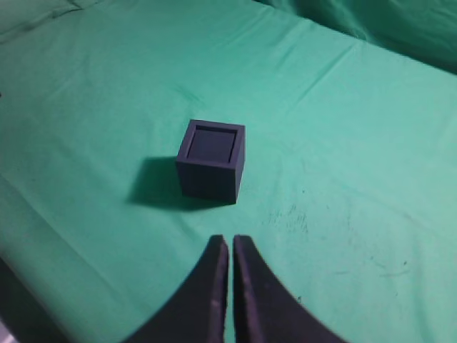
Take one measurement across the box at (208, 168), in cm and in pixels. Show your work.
Real size ~ 11.1 cm
Edges: (204, 198), (216, 122)
Size in pixels = sqrt((216 - 204)**2 + (198 - 122)**2) = 77 px
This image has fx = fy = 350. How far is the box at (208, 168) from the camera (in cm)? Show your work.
Depth = focal length * real size / size in pixels = 350 * 11.1 / 77 = 50.5 cm
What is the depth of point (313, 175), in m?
0.544
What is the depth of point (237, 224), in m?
0.491
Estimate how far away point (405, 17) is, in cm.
72.0
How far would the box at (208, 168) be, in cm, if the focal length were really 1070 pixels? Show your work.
Depth = focal length * real size / size in pixels = 1070 * 11.1 / 77 = 154.2 cm
